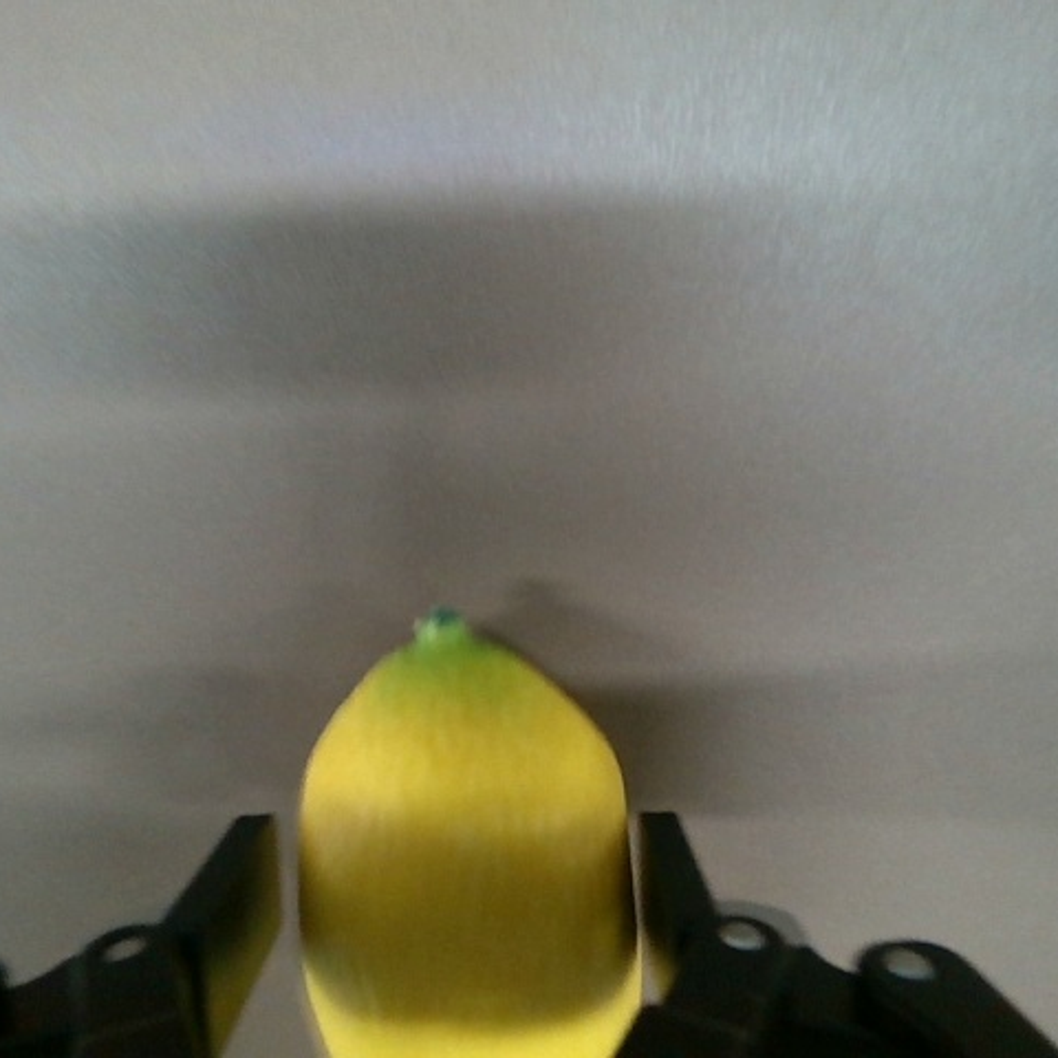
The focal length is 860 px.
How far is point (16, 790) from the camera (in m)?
0.183
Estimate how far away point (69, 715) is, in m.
0.175
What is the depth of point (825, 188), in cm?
13.2
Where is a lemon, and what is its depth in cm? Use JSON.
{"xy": [468, 920], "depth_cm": 12.2}
